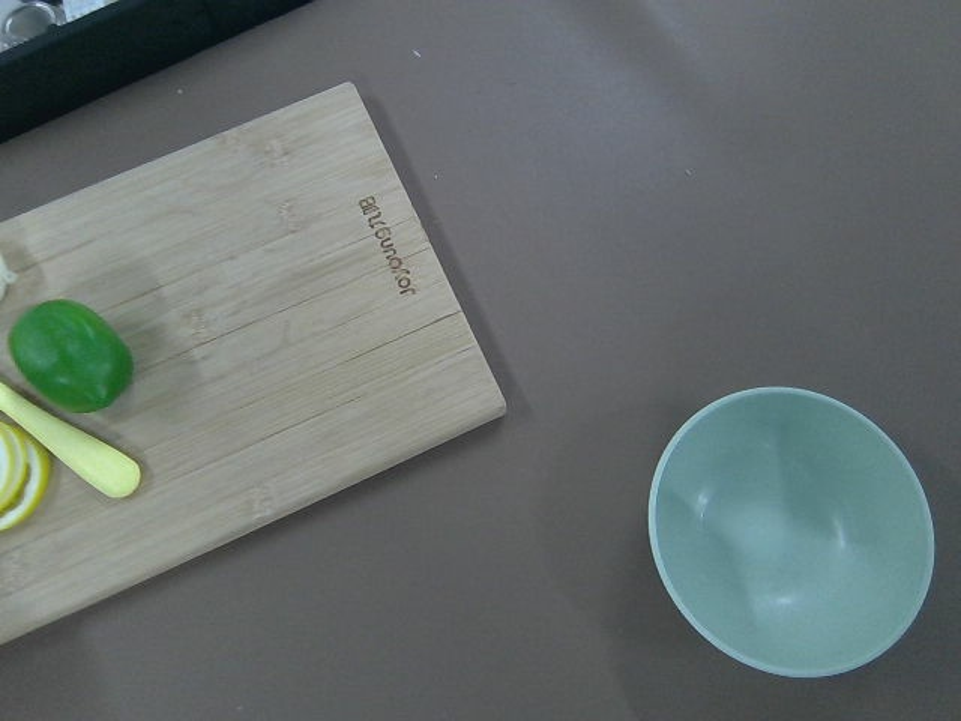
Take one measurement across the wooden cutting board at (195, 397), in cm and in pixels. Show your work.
Physical size ≈ 19.2 cm
Opposite edges: (98, 185), (255, 528)
Size in the image = √((255 − 98)² + (528 − 185)²) = 377 px
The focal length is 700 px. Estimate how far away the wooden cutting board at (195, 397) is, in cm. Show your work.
Distance = focal length × physical size ÷ size in the image = 700 × 19.2 ÷ 377 = 35.6 cm
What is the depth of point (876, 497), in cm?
31.9
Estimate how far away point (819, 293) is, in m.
0.373
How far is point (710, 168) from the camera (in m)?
0.386
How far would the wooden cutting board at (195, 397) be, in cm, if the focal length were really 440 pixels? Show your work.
Distance = focal length × physical size ÷ size in the image = 440 × 19.2 ÷ 377 = 22.4 cm
